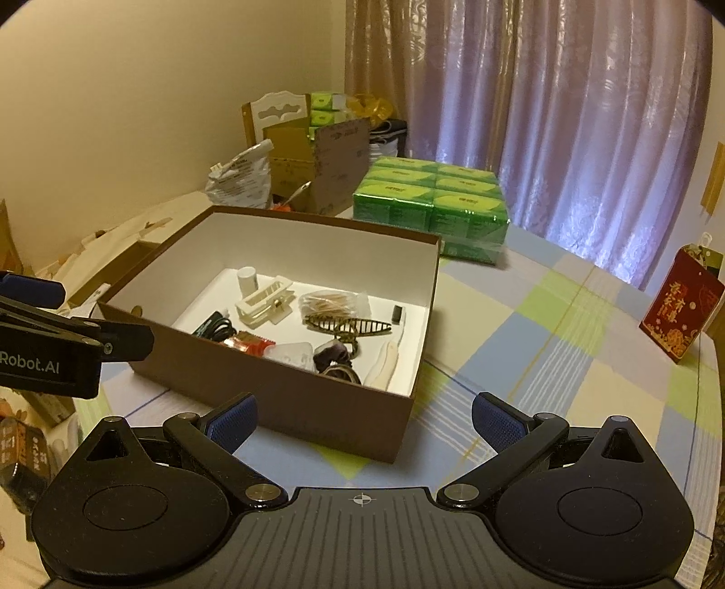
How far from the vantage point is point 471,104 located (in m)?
1.26

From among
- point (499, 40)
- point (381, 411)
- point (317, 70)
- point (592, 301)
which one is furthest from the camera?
point (317, 70)

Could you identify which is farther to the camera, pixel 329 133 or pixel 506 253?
pixel 329 133

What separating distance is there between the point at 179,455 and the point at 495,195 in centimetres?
62.2

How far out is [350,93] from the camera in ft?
5.54

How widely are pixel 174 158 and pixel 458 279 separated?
151.5 cm

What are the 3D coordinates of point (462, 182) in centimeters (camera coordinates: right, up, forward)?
(19.7, 25.3, 60.0)

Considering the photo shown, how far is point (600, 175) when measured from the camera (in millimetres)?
1077

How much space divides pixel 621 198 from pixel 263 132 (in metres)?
1.50

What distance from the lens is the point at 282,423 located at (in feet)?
1.00

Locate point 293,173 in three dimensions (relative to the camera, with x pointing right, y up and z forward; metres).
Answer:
(-0.254, 0.531, 1.197)

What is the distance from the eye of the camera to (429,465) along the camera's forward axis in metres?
0.30

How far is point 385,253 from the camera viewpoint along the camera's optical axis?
0.43 meters

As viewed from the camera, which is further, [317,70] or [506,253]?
[317,70]

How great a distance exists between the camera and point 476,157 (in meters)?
1.39

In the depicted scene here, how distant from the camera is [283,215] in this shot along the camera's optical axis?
0.44 metres

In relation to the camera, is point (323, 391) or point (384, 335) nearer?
point (323, 391)

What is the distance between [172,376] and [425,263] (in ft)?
1.09

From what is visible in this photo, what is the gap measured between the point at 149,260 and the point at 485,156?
1.46m

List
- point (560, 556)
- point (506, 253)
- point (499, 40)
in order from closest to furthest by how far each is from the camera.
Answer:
point (560, 556) → point (506, 253) → point (499, 40)

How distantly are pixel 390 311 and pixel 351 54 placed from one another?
6.002 feet

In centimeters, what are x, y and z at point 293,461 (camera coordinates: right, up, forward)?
(-6.4, -14.1, 29.9)

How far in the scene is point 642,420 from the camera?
31.6cm
